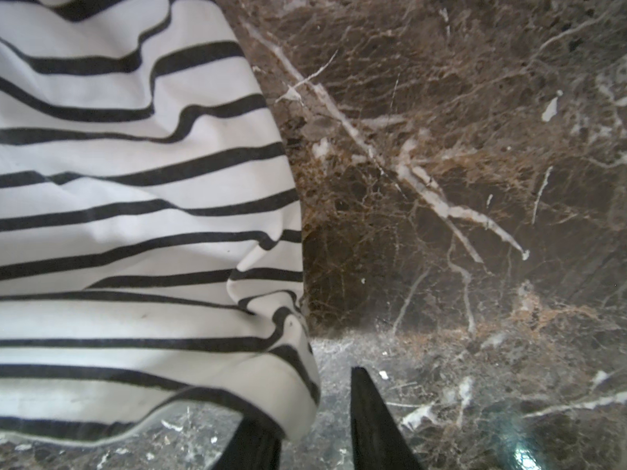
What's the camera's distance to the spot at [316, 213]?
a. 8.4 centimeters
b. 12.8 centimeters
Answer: b. 12.8 centimeters
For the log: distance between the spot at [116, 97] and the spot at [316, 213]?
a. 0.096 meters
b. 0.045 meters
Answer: a. 0.096 meters
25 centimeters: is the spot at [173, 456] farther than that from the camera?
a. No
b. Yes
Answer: a. No
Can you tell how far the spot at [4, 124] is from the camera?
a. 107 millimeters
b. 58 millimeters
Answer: a. 107 millimeters
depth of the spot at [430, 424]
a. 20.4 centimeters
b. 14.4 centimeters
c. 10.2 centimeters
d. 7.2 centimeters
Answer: b. 14.4 centimeters
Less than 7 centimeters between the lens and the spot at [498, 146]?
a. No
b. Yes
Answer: a. No
